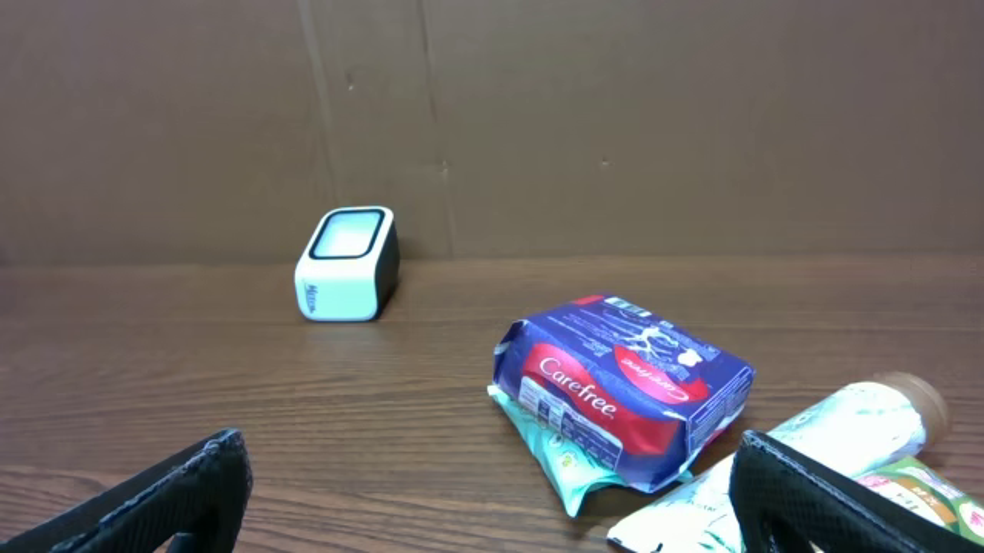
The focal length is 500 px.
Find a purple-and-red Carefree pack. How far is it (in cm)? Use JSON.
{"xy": [634, 386], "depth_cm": 27.1}
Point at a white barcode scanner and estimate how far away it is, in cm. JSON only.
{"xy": [346, 271], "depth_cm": 51.0}
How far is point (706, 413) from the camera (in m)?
0.27
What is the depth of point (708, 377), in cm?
29.1
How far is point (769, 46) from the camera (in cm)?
50.3
